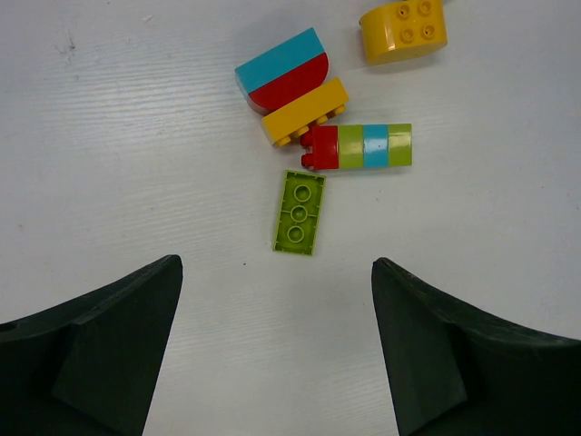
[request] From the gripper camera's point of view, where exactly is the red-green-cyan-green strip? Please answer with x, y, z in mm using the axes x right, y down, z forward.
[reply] (53, -56, 260)
